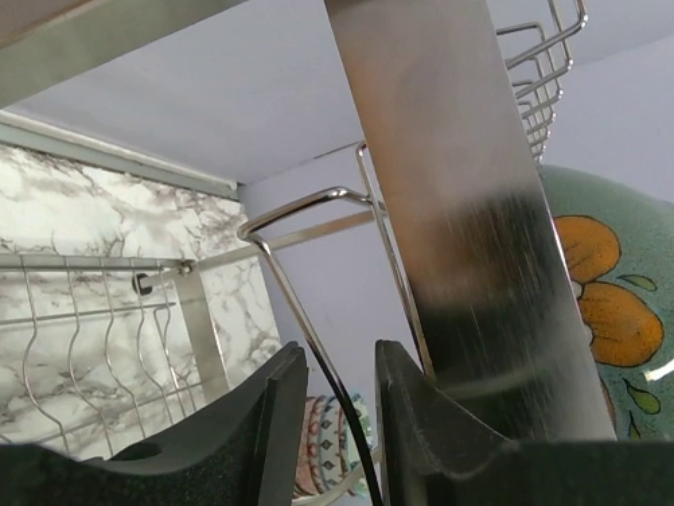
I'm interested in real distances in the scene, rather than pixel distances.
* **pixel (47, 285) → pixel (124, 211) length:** 5.8 in
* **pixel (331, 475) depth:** 22.0 in
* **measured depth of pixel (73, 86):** 19.0 in
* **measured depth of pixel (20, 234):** 17.5 in
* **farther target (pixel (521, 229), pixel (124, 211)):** pixel (124, 211)
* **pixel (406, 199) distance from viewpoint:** 5.4 in
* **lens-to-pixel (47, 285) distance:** 17.8 in
